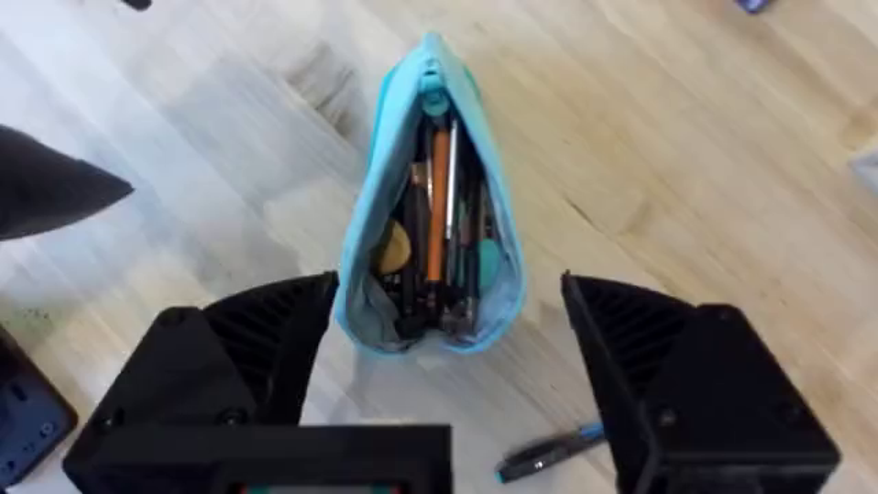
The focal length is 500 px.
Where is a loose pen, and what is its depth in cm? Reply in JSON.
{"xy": [549, 450], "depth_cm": 36.4}
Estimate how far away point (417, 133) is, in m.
0.36
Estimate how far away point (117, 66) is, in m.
0.42
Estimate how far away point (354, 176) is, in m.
0.40
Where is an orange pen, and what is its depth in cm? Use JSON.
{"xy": [439, 206], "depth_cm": 35.7}
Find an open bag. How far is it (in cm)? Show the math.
Pixel: (360, 254)
Endpoints: (363, 187), (511, 209)
Size in pixels = √((511 - 363)² + (209 - 187)²) = 150 px
Actual size ≈ 8.9 cm
Distance from the camera = focal length · actual size / size in pixels = 500 · 8.9 / 150 = 29.7 cm
